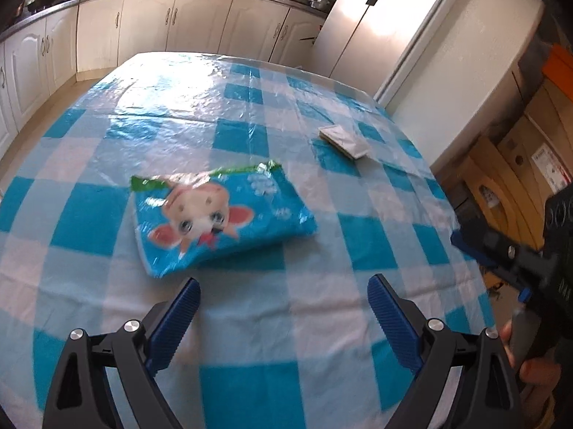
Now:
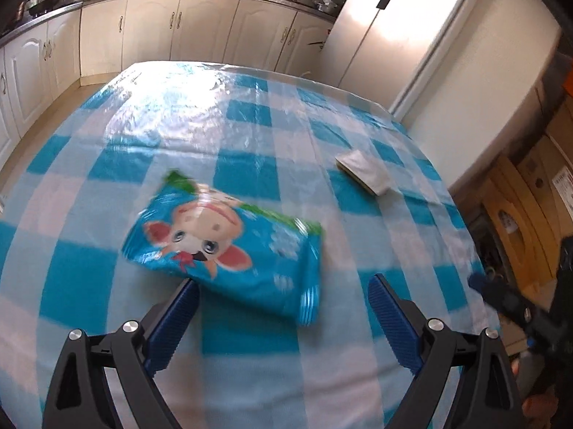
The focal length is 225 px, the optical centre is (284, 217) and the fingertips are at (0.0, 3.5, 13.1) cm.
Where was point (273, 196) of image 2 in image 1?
[263, 153]
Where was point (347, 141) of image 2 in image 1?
[330, 119]
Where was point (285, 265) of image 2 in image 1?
[277, 201]
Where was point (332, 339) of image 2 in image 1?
[316, 265]
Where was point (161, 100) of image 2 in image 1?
[167, 82]
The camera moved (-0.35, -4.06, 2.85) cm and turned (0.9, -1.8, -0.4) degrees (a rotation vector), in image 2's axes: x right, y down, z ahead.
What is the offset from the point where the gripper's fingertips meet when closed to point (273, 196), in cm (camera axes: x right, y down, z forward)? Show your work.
In image 1: (263, 153)
Lens distortion: small
Corrected for the turn = (263, 153) rotated by (-0.9, 1.8, 0.4) degrees = (271, 157)
Parallax in y = 157 - 196 = -39 px
Pixels from centre = 157 - 217 = -60 px
Depth = (focal length * move down - pixels from centre * move ahead) / parallax = (225 * (-4.06) - (-60) * 2.85) / (-39) = (-913.5 - (-171)) / (-39) = -742.5 / (-39) = 19.0 cm
Right of the camera = (x - centre x) * depth / focal length = (273 - 284) * 19.0 / 225 = -0.9 cm
Down from the camera = (y - centre y) * depth / focal length = (196 - 217) * 19.0 / 225 = -1.8 cm
From the fingertips = (right, down, depth) - fingertips = (-0.9, -1.8, 19.0) - (0.0, 3.5, 13.1) = (-0.9, -5.3, 5.9) cm
If I closed now, would that point be between the fingertips? no
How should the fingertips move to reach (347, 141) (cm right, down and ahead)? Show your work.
In image 1: (330, 119)
Lens distortion: too large to triangulate
Depth by eye ~ 28.9 cm
Right of the camera ~ 8.7 cm
Down from the camera ~ -10.5 cm
From the fingertips = (right, down, depth) - fingertips = (8.7, -10.5, 28.9) - (0.0, 3.5, 13.1) = (8.7, -14.0, 15.8) cm
If I closed now, would that point be between the fingertips? no
